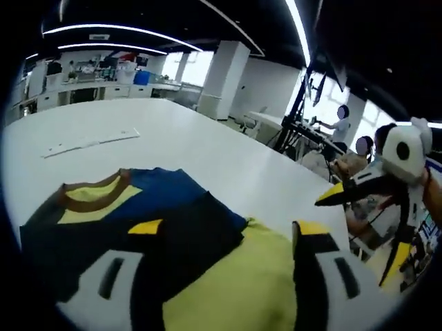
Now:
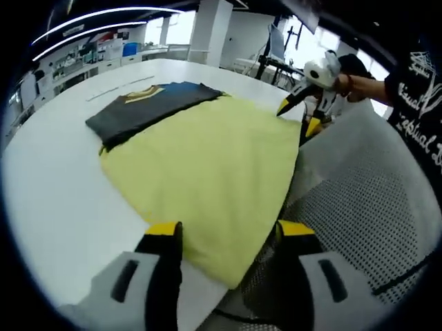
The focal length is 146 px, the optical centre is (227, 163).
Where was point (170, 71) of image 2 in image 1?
[169, 130]
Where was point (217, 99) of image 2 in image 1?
[239, 246]
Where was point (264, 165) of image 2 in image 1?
out of view
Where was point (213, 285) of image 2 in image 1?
out of view
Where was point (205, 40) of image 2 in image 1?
[218, 85]
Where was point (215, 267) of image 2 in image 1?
out of view
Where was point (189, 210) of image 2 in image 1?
out of view
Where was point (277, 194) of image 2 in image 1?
out of view
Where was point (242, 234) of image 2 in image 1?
out of view
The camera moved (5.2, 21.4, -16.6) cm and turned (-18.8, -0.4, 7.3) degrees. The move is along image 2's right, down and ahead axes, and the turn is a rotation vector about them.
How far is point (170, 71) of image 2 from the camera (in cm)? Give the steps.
Same point in image 1: (169, 130)
Lens distortion: too large to triangulate
Estimated depth ≈ 56.5 cm
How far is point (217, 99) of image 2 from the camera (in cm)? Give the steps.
Same point in image 1: (239, 246)
Lens distortion: too large to triangulate
Estimated depth ≈ 36.0 cm
